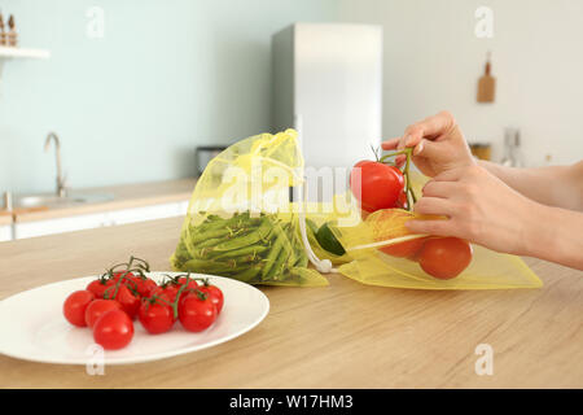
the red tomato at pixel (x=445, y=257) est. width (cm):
6.0
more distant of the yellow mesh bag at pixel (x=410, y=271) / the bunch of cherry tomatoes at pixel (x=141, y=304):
yellow mesh bag
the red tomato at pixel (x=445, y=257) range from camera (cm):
91.9
